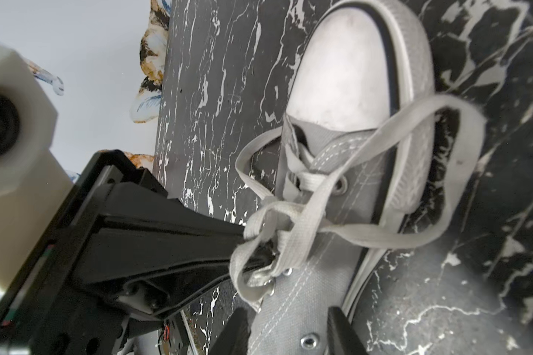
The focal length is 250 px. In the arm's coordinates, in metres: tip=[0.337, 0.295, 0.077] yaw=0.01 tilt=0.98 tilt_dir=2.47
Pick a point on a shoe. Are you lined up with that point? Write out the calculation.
Shoe: at (356, 131)
Where the gripper would land if lowered straight down: (354, 298)
Offset right in the picture ≈ 0.012 m
Offset up in the picture ≈ 0.070 m
Picture right, in the arm's axes = (cos(yaw), sin(yaw)) = (cos(0.01), sin(0.01)) = (1.000, 0.010)
Picture up, in the arm's axes = (-sin(yaw), cos(yaw)) = (-0.010, 1.000)
Move = offset right · picture right + offset up · picture up = 0.012 · (1.000, 0.010) + 0.070 · (-0.010, 1.000) = (0.011, 0.070) m
Goal = tip + move = (0.337, 0.295) + (0.011, 0.070) = (0.348, 0.365) m
Length of the move = √(0.011² + 0.070²) = 0.071 m
Lined up (within 0.02 m)? 0.071 ≥ 0.02, so no
